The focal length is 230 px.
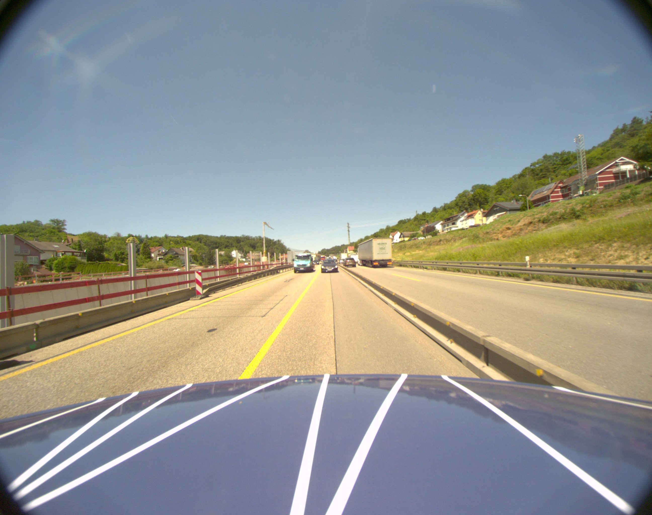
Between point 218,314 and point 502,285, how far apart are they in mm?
12835

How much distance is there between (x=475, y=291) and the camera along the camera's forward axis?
971 centimetres

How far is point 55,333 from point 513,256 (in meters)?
24.4

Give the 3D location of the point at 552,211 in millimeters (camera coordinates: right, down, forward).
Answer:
(36176, -7713, 36719)

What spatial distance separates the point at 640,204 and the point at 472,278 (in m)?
28.8

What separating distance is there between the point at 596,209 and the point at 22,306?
2755 inches

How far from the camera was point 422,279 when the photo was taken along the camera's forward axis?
14804 mm

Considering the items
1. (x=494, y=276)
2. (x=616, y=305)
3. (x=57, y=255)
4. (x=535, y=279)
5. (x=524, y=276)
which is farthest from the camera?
(x=57, y=255)

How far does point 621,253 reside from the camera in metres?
11.7

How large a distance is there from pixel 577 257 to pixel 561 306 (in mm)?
10464

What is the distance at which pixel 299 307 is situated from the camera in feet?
25.9

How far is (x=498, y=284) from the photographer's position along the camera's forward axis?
1136 centimetres

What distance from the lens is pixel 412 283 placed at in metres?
13.4

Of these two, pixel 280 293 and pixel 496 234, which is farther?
pixel 496 234

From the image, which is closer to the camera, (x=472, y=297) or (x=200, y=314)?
(x=200, y=314)

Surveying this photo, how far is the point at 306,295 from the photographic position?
10.3 metres

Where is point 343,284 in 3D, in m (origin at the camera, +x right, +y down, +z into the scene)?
(1.02, 1.50, 14.19)

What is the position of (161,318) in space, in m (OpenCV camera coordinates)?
(-5.10, 1.80, 7.05)

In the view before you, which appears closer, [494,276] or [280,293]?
[280,293]

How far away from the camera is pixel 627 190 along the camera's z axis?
1217 inches

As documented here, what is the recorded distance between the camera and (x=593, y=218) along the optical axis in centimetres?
2987

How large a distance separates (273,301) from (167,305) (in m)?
3.76

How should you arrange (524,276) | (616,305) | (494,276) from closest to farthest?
(616,305) → (524,276) → (494,276)
